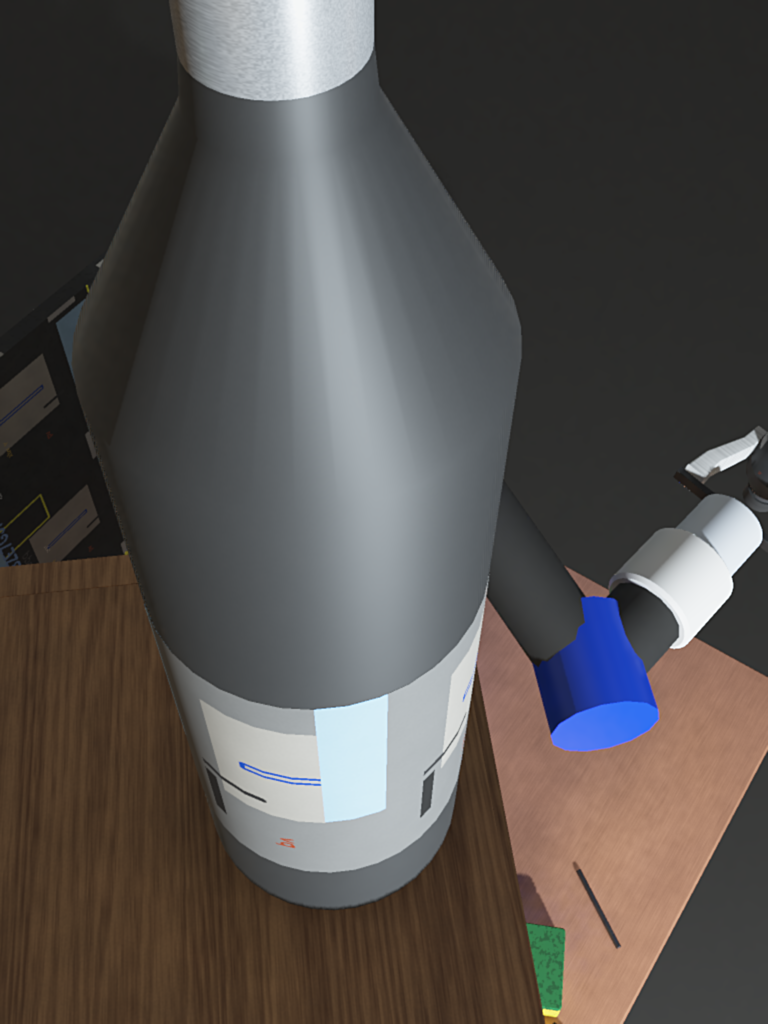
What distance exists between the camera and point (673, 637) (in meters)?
0.85

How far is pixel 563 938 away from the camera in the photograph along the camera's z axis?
955 mm

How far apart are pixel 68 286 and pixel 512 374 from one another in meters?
1.08

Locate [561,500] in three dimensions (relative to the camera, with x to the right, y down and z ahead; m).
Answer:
(0.356, -0.023, 2.306)

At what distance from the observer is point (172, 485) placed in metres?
0.20

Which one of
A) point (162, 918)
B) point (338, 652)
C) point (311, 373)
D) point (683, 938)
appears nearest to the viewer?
point (311, 373)

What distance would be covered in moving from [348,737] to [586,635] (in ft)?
1.84

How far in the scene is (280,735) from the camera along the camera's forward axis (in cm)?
27.6

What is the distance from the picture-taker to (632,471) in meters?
2.35

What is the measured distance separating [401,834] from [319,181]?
0.23 m

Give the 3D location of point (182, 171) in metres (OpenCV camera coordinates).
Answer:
(-0.032, -0.054, 0.181)

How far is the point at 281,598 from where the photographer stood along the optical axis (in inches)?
8.81

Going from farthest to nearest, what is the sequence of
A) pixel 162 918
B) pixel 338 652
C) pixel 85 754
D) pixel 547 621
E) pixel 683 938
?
pixel 683 938 → pixel 547 621 → pixel 85 754 → pixel 162 918 → pixel 338 652

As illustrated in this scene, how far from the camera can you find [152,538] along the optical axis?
22.5cm

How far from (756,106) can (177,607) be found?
3200 millimetres

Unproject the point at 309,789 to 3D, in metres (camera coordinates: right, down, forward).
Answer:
(-0.020, 0.073, 0.303)

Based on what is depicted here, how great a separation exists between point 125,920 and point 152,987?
0.080 ft

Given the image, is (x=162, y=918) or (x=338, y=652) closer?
(x=338, y=652)

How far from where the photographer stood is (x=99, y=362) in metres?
0.21

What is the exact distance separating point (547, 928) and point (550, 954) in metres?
0.02

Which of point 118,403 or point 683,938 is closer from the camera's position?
point 118,403

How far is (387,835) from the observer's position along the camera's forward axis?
13.51 inches

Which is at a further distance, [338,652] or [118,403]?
[338,652]
